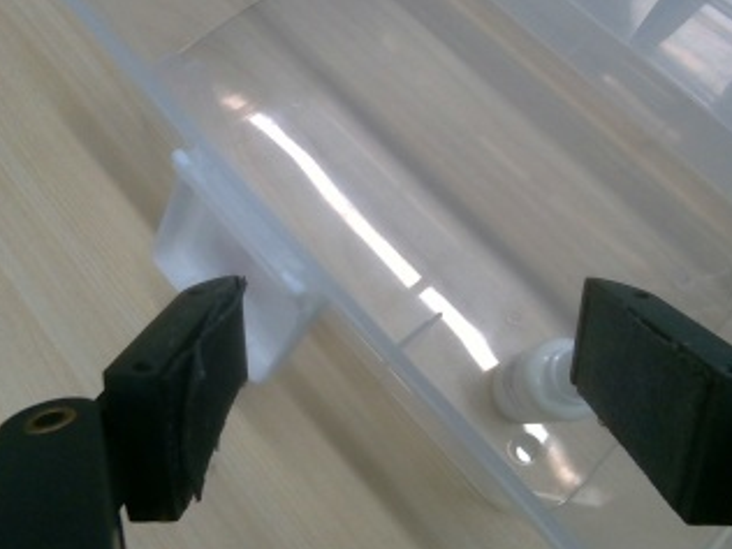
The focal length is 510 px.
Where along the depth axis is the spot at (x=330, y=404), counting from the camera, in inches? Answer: 9.1 inches or so.
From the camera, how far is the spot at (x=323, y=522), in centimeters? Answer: Approximately 21.6 centimeters.
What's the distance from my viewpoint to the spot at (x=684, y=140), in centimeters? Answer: Around 27.2 centimeters.
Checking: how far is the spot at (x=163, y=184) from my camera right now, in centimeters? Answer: 26.2 centimeters.
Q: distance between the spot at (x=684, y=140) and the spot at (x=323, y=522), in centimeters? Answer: roughly 26.8 centimeters
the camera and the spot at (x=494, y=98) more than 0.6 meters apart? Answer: No.
